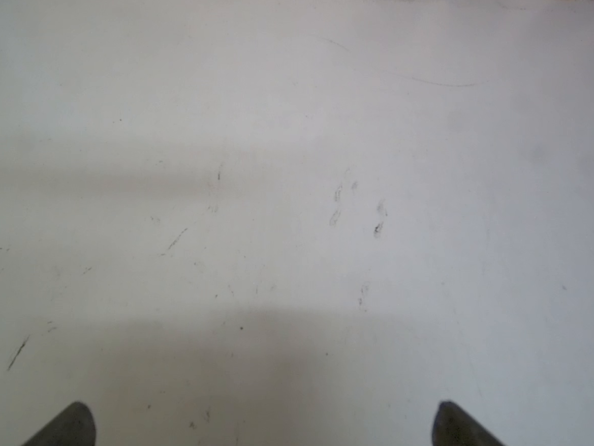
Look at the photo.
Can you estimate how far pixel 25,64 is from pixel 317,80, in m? Around 0.217 meters
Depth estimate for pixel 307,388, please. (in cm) Around 14.5 centimeters
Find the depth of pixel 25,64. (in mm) Around 234 millimeters
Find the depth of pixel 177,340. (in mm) Around 147 millimeters
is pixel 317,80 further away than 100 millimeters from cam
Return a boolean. True
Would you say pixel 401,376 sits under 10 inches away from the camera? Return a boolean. True
